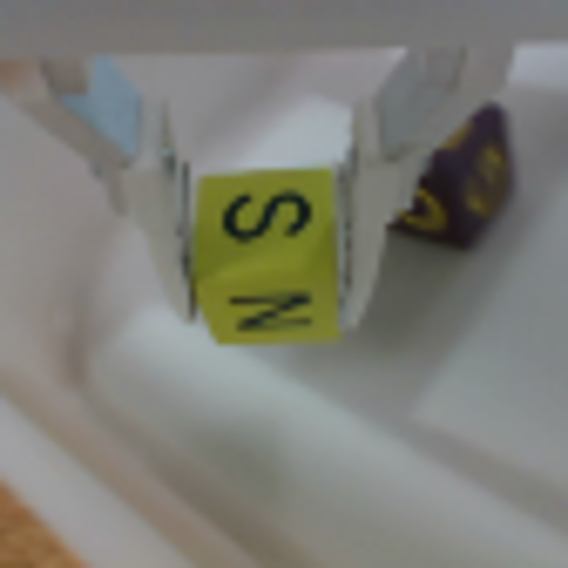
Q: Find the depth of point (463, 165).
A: Depth: 210 mm.
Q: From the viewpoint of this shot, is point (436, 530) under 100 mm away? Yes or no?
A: no
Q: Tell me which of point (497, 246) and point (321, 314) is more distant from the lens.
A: The more distant is point (497, 246).
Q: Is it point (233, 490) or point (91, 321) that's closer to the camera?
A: Point (233, 490) is nearer.
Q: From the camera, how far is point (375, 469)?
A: About 200 mm.
